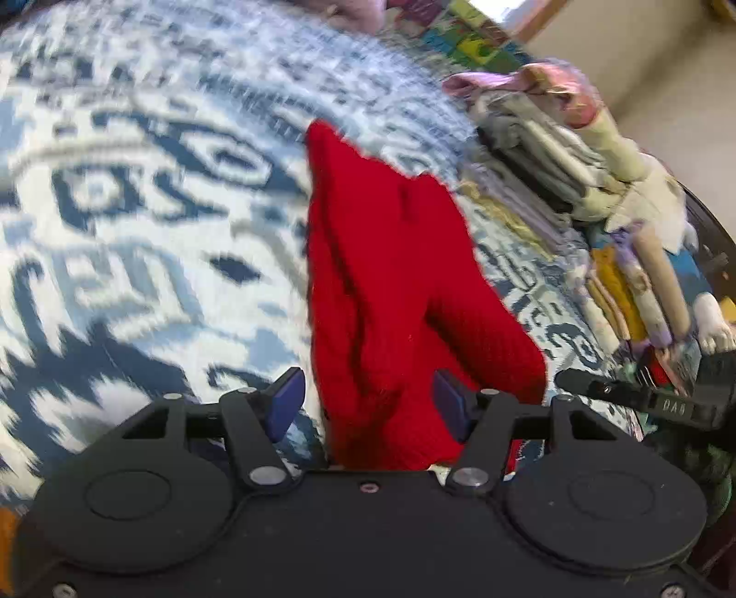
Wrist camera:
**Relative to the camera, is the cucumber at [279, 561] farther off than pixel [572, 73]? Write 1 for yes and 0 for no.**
This image doesn't seem to have a cucumber in it.

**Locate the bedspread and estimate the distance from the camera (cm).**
[137, 221], 19.0 centimeters

